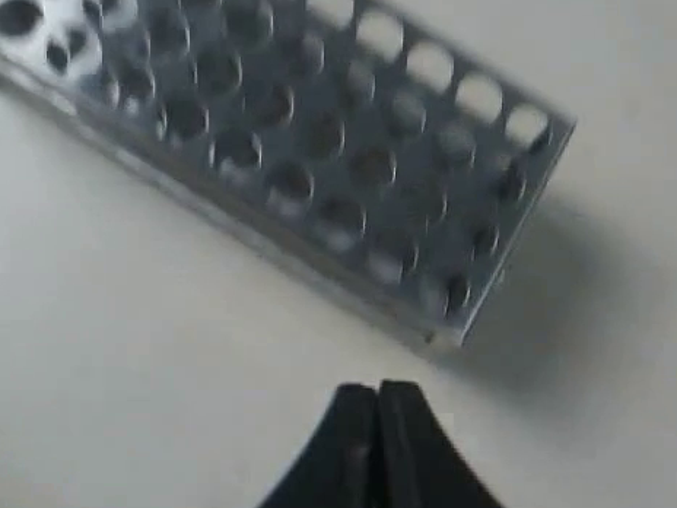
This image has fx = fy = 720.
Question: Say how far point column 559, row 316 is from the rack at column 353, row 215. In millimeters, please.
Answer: 156 millimeters or so.

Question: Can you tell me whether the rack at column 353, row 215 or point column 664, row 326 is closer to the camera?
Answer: The rack at column 353, row 215 is nearer the lens.

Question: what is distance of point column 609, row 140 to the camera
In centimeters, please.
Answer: The camera is 42.8 centimeters from point column 609, row 140.

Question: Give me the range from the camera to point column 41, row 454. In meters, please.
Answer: That's 0.362 meters.

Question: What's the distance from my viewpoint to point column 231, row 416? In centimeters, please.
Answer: I'd estimate 37.3 centimeters.

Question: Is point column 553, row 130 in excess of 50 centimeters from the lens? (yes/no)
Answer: no

